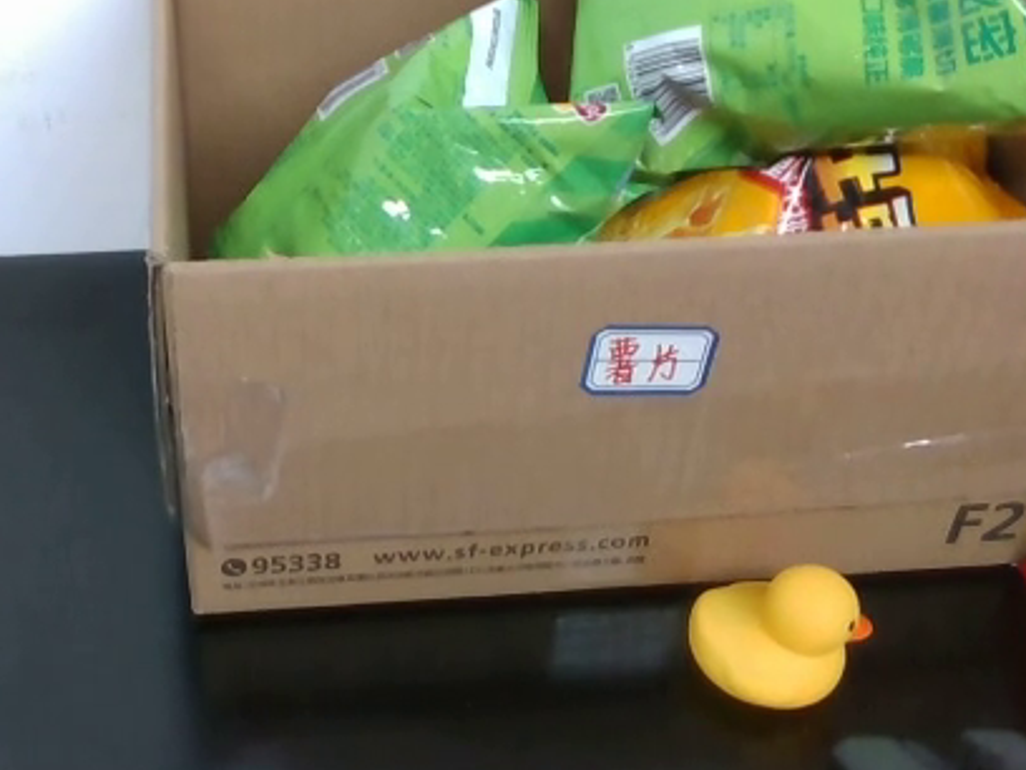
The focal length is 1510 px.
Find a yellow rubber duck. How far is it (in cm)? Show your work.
Position in the image: (770, 642)
Edge pixels: (697, 664), (865, 619)
Size in the image = sqrt((865 - 697)**2 + (664 - 619)**2) = 174 px
Actual size ~ 5.5 cm
Distance from the camera = focal length * actual size / size in the image = 1510 * 5.5 / 174 = 47.7 cm
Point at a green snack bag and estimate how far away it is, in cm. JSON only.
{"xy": [810, 1], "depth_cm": 47.0}
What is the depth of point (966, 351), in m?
0.458
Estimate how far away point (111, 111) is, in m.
0.628
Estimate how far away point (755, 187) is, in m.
0.520
